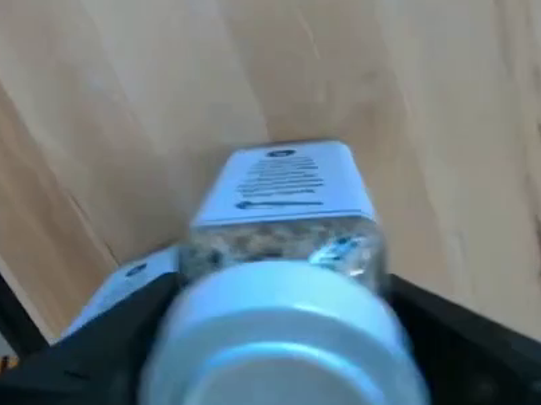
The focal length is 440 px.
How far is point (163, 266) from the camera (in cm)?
16.3
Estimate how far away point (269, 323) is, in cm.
6.3
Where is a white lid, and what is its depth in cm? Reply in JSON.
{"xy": [281, 376], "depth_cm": 6.3}
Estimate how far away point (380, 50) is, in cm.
14.3
